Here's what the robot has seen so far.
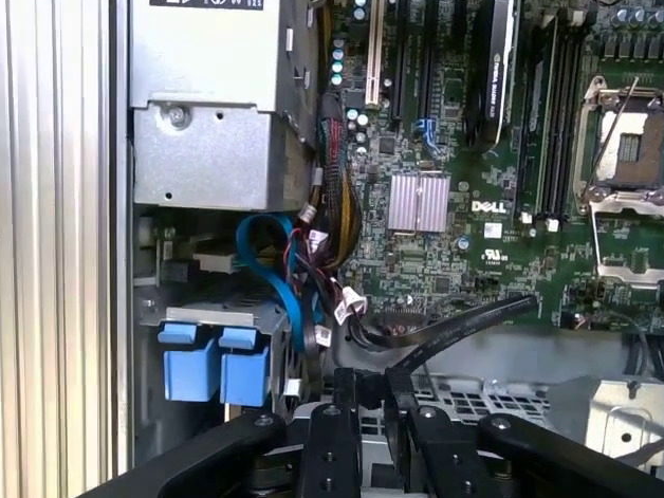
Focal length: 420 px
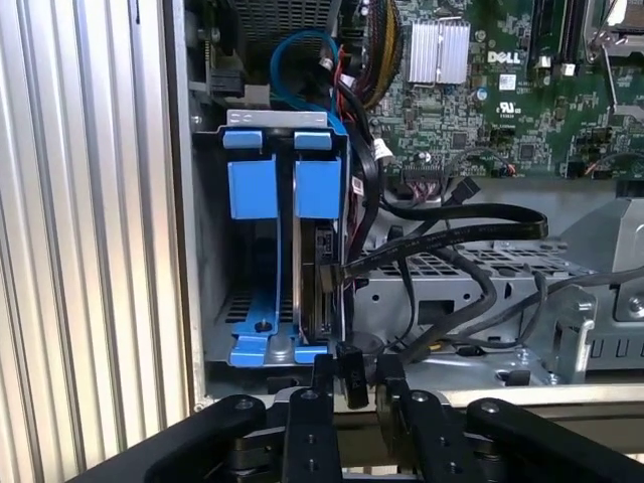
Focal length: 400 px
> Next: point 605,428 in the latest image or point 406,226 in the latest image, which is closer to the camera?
point 605,428 in the latest image
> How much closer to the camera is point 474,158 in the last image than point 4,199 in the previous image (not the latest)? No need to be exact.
49 mm
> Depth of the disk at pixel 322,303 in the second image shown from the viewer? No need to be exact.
around 199 mm
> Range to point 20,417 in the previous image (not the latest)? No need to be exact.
around 389 mm
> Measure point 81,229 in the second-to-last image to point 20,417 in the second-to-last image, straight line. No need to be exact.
around 191 mm
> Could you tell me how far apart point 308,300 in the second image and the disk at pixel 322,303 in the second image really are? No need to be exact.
around 7 mm
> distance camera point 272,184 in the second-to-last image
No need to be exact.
around 197 mm
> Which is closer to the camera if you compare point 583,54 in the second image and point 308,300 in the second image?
point 308,300 in the second image
